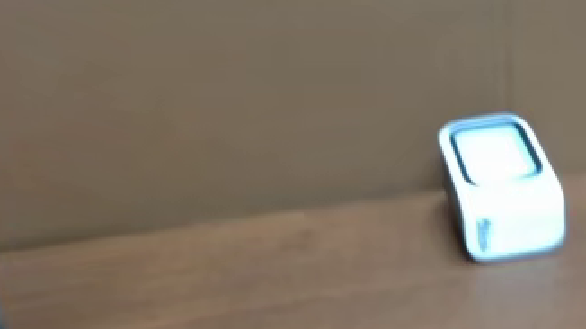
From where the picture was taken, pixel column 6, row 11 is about sixty-one centimetres away.
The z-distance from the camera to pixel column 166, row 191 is sixty-eight centimetres.
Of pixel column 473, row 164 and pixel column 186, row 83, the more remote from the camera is pixel column 186, row 83.
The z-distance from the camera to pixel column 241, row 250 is sixty centimetres.
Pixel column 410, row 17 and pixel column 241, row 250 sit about twenty-nine centimetres from each other.
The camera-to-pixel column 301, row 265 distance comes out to fifty-five centimetres.
